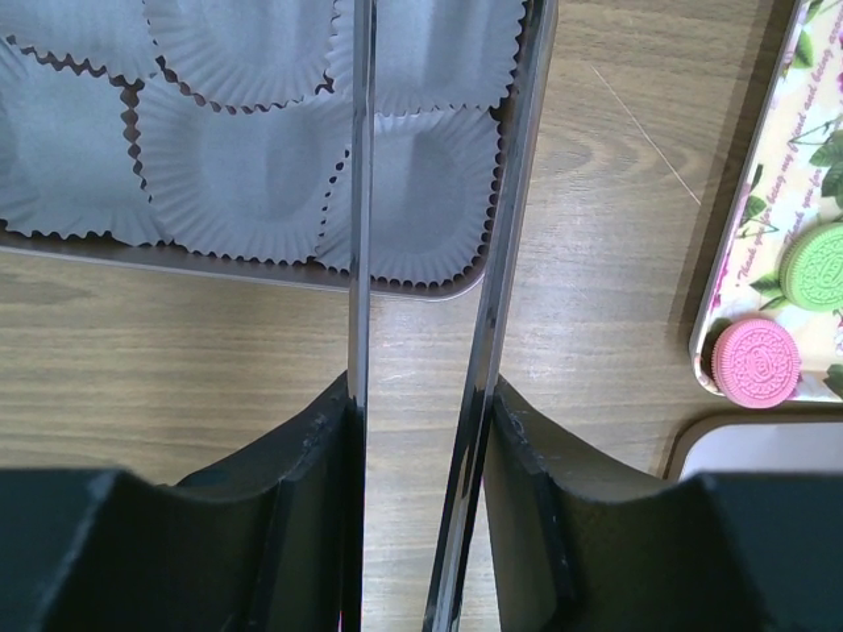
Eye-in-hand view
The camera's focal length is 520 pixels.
Ignoring sideways offset, the tray at 783,200 is ahead of the fingertips along the tool axis by 11.3 cm.
The straight-line distance between the gripper tips and the pink cookie at 756,362 is 19.7 cm.
Along the gripper's pointing direction, the green cookie at 812,263 lies ahead of the fingertips by 9.4 cm.
The left/right displacement of the green cookie at 812,263 relative to the tool tip is 18.7 cm to the right.
The lateral offset of the tray at 783,200 from the gripper fingertips is 17.0 cm to the right.
